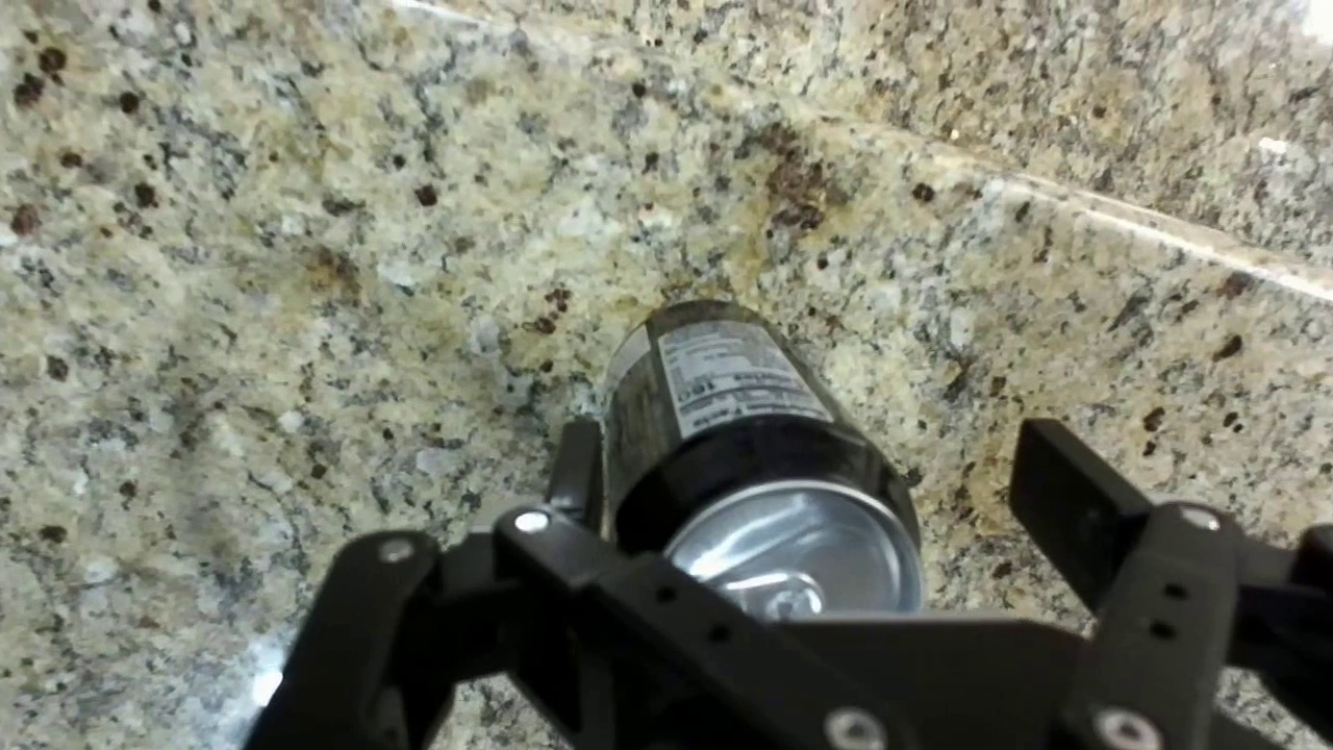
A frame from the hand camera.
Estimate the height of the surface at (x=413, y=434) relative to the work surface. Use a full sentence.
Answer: Measured up from the work surface, the surface at (x=413, y=434) is at 0.0 inches.
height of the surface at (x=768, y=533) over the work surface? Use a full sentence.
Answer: Relative to the work surface, the height of the surface at (x=768, y=533) is 4.7 inches.
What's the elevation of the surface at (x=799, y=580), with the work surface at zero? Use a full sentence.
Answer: Relative to the work surface, the height of the surface at (x=799, y=580) is 4.7 inches.
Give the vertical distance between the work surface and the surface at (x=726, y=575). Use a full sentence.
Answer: Relative to the work surface, the height of the surface at (x=726, y=575) is 4.7 inches.
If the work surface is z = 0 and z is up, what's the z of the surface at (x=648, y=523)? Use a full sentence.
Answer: Measured up from the work surface, the surface at (x=648, y=523) is at 4.3 inches.
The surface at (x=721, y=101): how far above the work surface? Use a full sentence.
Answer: The surface at (x=721, y=101) is 0.0 inches above the work surface.
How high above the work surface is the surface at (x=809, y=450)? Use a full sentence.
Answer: The surface at (x=809, y=450) is 4.3 inches above the work surface.
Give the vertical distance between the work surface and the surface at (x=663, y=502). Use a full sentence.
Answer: Measured up from the work surface, the surface at (x=663, y=502) is at 4.3 inches.
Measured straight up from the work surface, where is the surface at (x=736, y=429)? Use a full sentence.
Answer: Measured up from the work surface, the surface at (x=736, y=429) is at 4.0 inches.
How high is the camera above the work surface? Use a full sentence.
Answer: The camera is 9.6 inches above the work surface.
